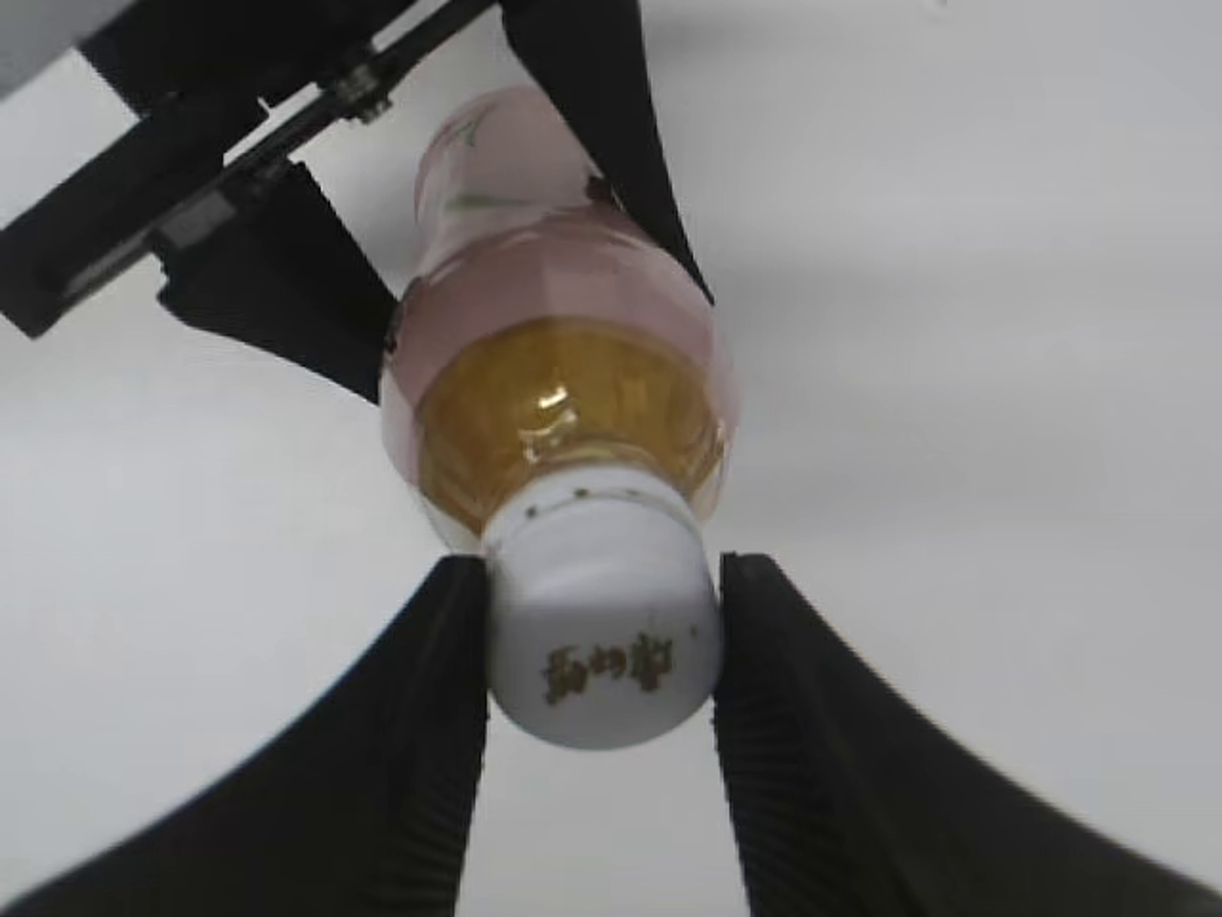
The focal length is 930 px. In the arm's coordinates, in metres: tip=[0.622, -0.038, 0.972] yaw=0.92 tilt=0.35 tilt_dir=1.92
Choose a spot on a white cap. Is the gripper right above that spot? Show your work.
White cap: pixel (602, 640)
Spot straight below the gripper: (606, 620)
Error right in the picture ≈ -0.004 m
Error up in the picture ≈ 0.003 m
Picture right, in the arm's axes = (cos(yaw), sin(yaw)) = (cos(0.92), sin(0.92)) = (0.606, 0.796)
Picture up, in the arm's axes = (-sin(yaw), cos(yaw)) = (-0.796, 0.606)
Move = error right × picture right + error up × picture up = -0.004 × (0.606, 0.796) + 0.003 × (-0.796, 0.606) = (-0.005, -0.001) m
Goal = tip + move = (0.622, -0.038) + (-0.005, -0.001) = (0.617, -0.039) m
Length of the move = √((-0.005)² + (-0.001)²) = 0.005 m
Lined up (within 0.02 m)? 0.005 < 0.02, so yes
